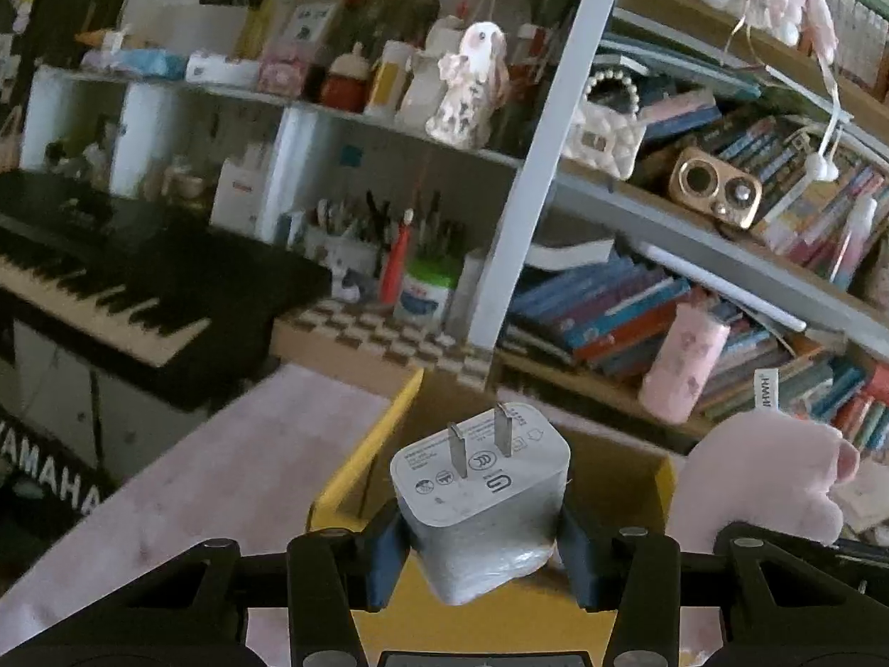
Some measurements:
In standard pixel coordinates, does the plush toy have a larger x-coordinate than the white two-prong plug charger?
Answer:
yes
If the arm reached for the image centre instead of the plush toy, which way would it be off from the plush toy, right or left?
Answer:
left
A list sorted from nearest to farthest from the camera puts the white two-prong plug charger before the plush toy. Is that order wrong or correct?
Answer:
correct
